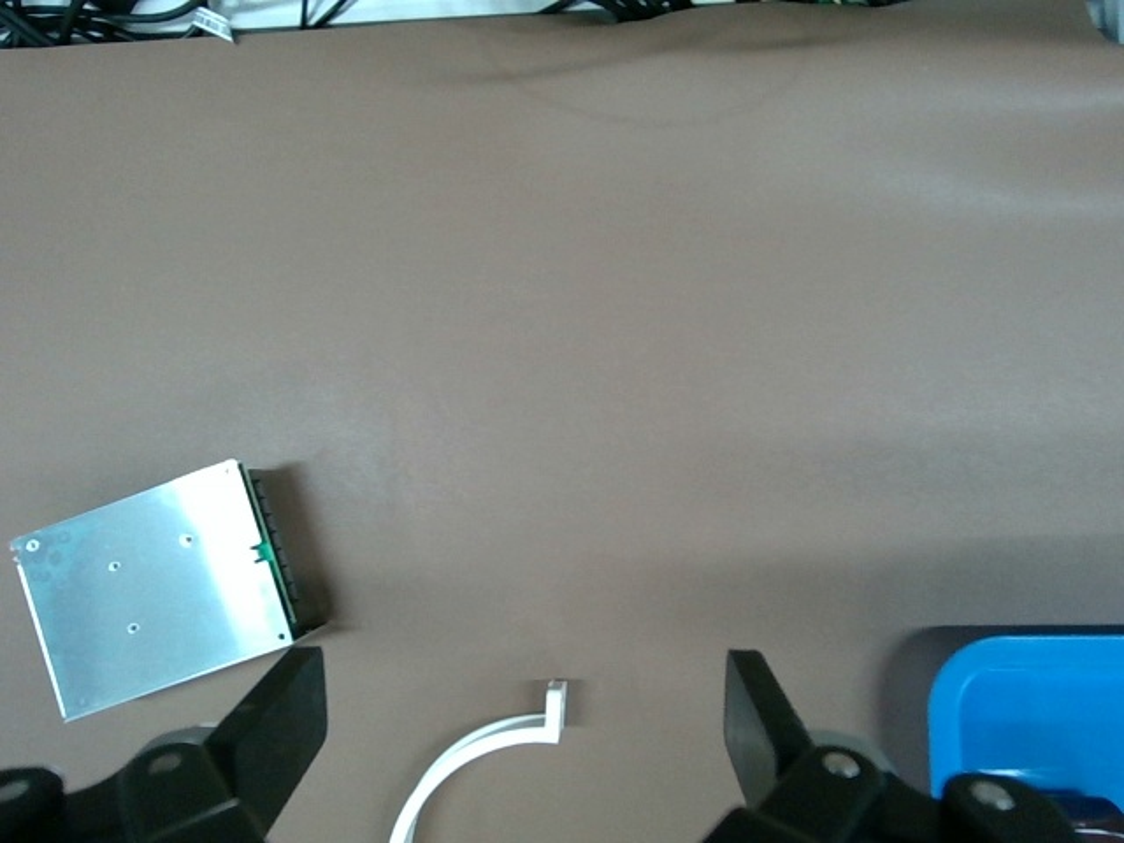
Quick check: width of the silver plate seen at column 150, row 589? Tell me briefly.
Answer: Somewhere near 12.8 cm.
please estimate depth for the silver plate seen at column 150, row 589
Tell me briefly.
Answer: Estimated at 34.4 cm.
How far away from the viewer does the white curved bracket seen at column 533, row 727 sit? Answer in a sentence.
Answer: The depth is 34.3 cm.
